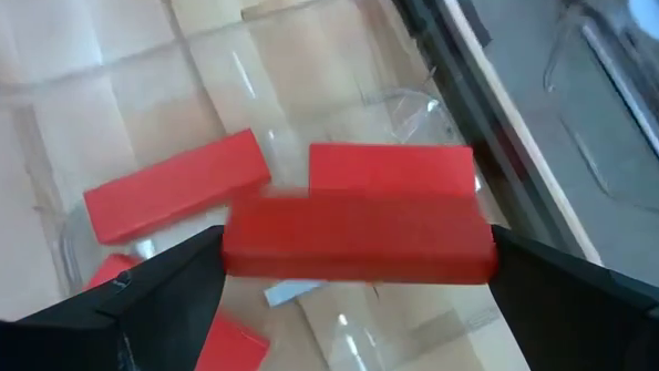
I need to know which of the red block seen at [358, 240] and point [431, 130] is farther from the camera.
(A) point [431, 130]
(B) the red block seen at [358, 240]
A
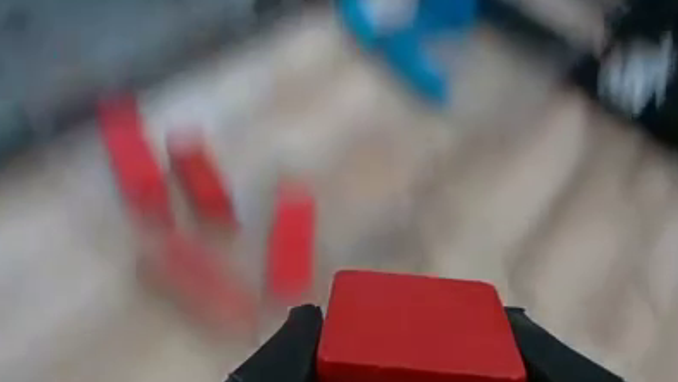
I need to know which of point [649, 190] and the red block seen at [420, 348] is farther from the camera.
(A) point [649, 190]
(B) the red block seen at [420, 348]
A
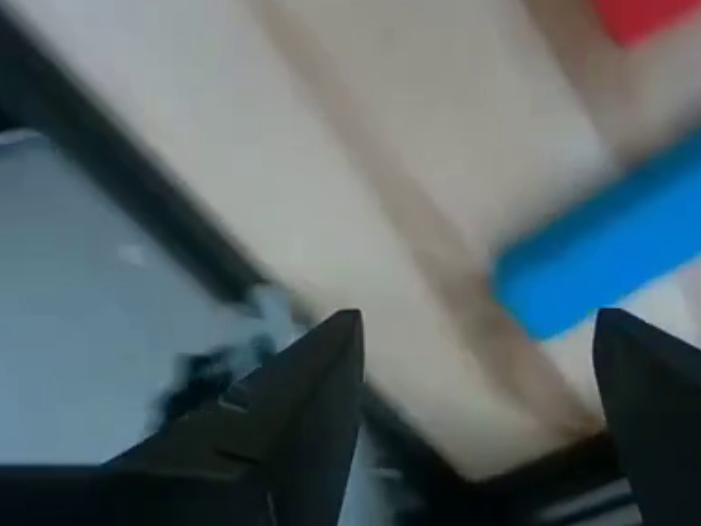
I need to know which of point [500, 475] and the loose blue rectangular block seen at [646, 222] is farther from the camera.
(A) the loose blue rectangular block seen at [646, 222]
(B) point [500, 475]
B
